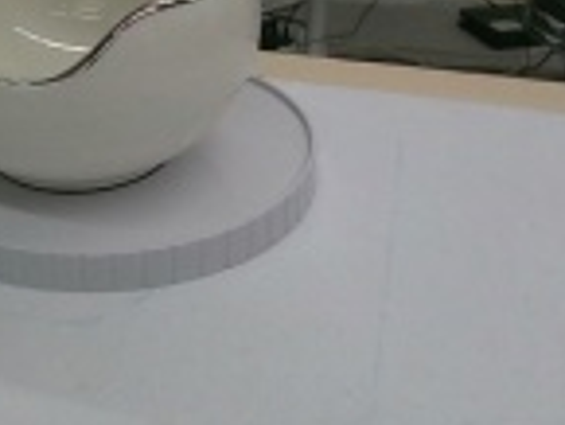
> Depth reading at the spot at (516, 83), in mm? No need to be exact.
481 mm
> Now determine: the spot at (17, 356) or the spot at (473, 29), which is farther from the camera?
the spot at (473, 29)
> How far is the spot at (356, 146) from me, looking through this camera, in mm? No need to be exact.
371 mm
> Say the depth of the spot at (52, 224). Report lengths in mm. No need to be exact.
281 mm
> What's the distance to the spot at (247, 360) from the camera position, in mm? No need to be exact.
255 mm
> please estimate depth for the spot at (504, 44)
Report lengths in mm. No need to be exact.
2194 mm
